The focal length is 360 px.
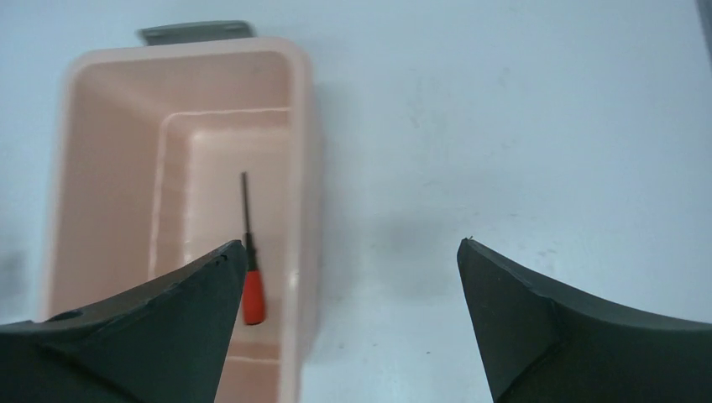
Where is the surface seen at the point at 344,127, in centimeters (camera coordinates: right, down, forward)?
(-1.4, -8.9, 41.5)

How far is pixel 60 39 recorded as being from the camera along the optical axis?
50.5cm

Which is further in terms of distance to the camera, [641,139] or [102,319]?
[641,139]

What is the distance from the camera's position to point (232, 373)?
0.358 m

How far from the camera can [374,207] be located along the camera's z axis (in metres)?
0.397

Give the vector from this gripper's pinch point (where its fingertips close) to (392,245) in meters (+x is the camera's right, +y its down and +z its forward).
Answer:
(0.040, 0.026, 0.240)

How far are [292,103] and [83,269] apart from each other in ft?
0.748

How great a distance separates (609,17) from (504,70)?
0.398ft

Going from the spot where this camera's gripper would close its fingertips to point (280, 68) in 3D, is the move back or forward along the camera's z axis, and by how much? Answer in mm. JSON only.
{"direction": "forward", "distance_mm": 155}

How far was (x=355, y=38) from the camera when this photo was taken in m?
0.426

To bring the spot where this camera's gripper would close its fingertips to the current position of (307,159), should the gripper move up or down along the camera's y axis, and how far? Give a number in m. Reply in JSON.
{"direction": "up", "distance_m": 0.052}

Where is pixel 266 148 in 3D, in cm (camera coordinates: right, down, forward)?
(-10.5, -6.6, 42.2)

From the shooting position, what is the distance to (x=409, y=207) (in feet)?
1.283

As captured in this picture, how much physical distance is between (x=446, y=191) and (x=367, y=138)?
0.106m

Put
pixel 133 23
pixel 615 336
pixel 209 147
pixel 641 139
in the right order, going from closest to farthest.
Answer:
pixel 615 336 < pixel 641 139 < pixel 209 147 < pixel 133 23

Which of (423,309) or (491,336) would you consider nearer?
(491,336)

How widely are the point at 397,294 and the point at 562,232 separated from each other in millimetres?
178

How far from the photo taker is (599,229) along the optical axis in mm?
358

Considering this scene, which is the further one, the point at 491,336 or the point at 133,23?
the point at 133,23

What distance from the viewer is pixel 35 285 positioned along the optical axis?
46.2cm

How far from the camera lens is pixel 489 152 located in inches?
15.13

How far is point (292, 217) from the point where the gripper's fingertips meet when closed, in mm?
121

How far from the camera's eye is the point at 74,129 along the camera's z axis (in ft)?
0.970

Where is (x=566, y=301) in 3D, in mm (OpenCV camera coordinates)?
(48, 22, 82)

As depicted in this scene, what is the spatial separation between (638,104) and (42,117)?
731 millimetres

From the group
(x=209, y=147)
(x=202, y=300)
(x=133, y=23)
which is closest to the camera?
(x=202, y=300)

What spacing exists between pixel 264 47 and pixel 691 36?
0.422 meters
